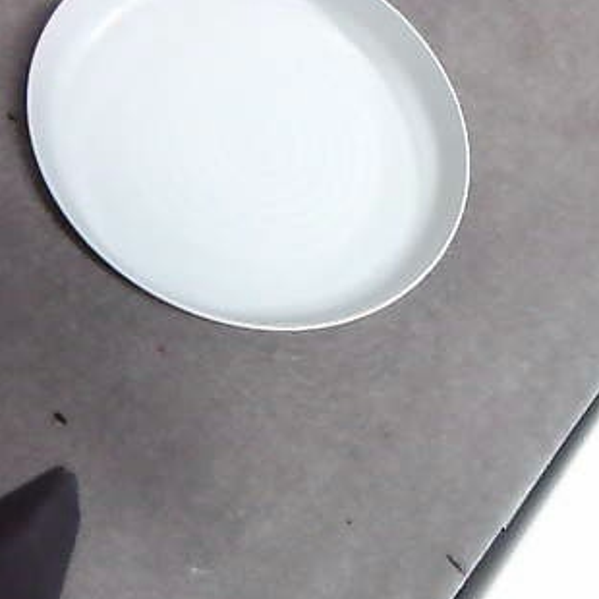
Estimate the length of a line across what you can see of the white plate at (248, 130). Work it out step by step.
Real size ≈ 19.0 cm
Opposite edges: (42, 31), (455, 237)
Size in the image = √((455 - 42)² + (237 - 31)²) = 462 px
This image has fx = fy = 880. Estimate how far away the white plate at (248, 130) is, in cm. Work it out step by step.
Depth = focal length × real size / size in the image = 880 × 19.0 / 462 = 36.2 cm
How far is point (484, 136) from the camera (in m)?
0.434
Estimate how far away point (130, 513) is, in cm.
31.2
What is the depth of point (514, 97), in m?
0.451
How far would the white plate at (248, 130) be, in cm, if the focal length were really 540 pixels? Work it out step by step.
Depth = focal length × real size / size in the image = 540 × 19.0 / 462 = 22.2 cm
